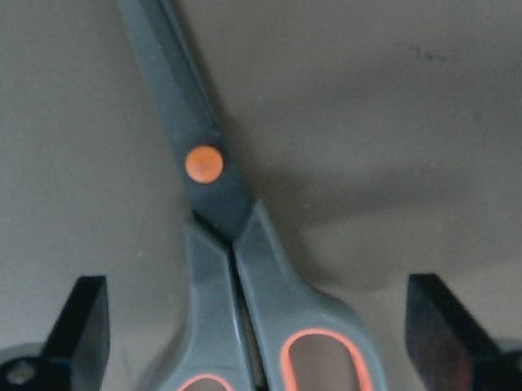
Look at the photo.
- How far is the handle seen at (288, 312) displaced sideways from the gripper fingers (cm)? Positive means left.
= -1.0
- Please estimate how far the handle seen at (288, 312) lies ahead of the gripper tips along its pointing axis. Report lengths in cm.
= 0.6
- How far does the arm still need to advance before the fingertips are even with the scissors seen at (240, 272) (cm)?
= 0.8
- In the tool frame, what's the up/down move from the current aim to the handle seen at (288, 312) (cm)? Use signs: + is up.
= +0.6
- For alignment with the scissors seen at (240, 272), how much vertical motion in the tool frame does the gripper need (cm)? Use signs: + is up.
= +1.7
